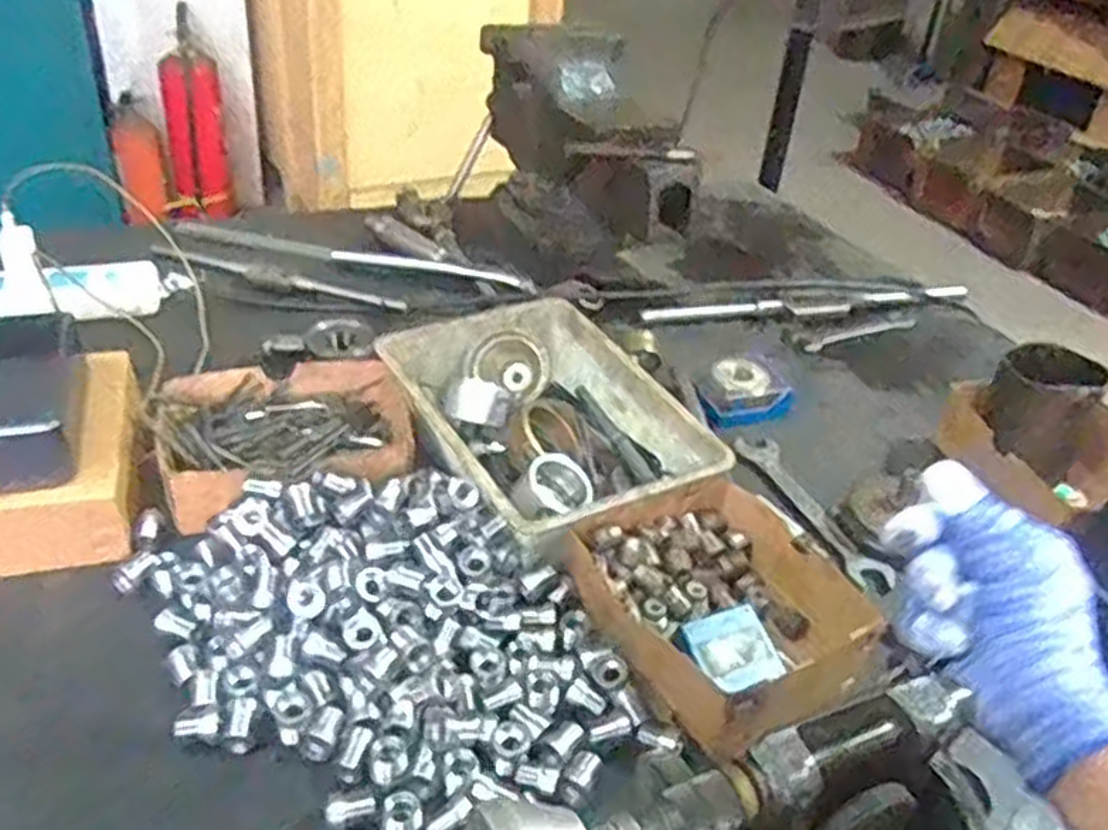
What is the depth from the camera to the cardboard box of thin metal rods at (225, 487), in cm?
68.8
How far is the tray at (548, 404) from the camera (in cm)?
70.7
